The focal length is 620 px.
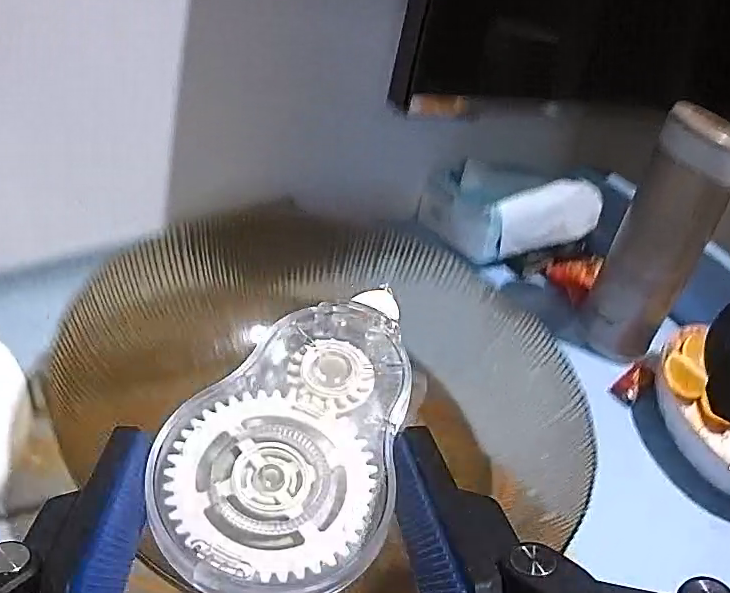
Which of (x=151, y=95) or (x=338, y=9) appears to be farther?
(x=338, y=9)

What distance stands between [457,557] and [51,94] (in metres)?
0.33

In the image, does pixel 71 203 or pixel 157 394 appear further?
pixel 71 203

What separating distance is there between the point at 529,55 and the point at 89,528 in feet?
1.22

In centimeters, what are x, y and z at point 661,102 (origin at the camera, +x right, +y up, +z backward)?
(27.4, 17.0, -49.3)

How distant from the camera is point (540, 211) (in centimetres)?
51.3

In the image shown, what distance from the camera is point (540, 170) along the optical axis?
25.02 inches

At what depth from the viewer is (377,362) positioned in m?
0.14

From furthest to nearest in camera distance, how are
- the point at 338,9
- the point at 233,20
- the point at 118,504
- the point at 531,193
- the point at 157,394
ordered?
the point at 531,193 → the point at 338,9 → the point at 233,20 → the point at 157,394 → the point at 118,504

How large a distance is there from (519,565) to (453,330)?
0.32m

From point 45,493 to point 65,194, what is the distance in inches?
7.38

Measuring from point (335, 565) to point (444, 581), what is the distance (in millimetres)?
39

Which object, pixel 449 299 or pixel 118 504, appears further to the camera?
pixel 449 299

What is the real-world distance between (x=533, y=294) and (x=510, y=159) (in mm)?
153

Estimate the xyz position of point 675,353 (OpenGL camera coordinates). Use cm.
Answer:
(24.7, -4.5, -44.1)

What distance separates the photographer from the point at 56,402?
229mm

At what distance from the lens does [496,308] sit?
369 millimetres

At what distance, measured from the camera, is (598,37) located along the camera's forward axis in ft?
1.28

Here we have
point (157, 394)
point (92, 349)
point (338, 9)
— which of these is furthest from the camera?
point (338, 9)

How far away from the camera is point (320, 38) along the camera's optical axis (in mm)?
391

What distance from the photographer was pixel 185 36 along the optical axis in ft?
1.10

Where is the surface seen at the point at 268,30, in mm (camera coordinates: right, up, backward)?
(-58, 170, -364)

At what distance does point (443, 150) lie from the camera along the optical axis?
532mm
